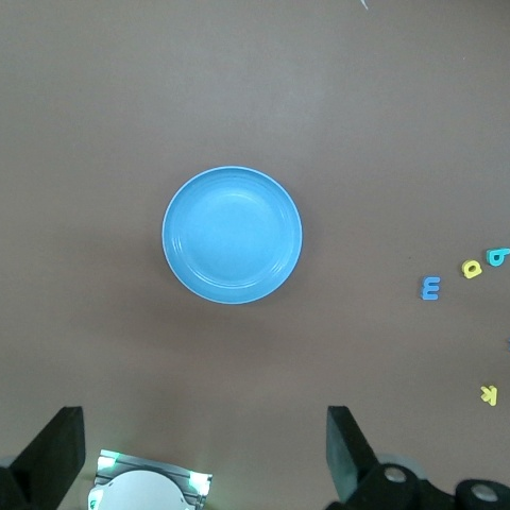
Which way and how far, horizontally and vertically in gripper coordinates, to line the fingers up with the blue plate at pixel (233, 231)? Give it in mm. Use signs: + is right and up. [10, 65]
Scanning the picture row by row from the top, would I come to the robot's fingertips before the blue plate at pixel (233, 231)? no
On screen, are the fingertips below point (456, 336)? yes
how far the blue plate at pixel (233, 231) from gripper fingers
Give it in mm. 444
